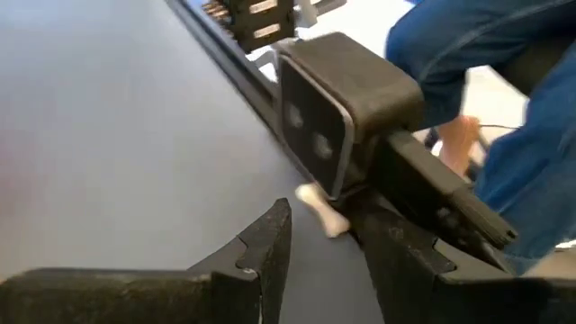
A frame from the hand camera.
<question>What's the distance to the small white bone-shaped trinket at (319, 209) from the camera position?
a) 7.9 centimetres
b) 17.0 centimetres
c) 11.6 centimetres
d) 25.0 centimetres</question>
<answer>c)</answer>
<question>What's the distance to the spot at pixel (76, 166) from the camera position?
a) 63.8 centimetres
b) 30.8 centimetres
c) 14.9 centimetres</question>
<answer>c)</answer>
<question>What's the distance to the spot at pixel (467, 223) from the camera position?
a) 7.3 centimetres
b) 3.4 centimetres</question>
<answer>a)</answer>
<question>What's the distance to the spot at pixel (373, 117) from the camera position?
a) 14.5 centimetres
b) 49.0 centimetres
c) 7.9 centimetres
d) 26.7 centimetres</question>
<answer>c)</answer>
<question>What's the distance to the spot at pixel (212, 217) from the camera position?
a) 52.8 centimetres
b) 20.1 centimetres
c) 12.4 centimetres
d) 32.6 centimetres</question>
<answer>c)</answer>
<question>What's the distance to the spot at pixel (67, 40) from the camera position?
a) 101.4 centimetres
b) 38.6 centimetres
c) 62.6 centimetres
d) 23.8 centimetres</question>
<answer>d)</answer>
